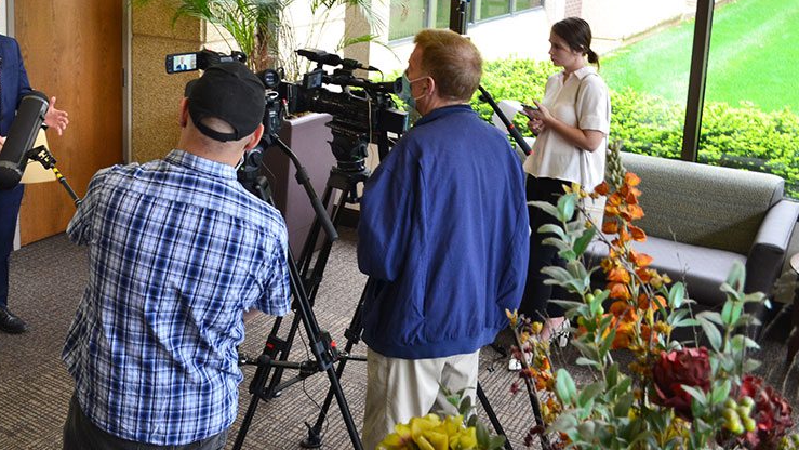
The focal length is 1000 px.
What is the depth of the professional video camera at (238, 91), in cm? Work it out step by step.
Endpoints: (168, 73), (277, 73)
True span ≈ 31.0 cm
Span in the image = 277 - 168 = 109 px
Distance = focal length × true span / span in the image = 1000 × 31.0 / 109 = 284.4 cm
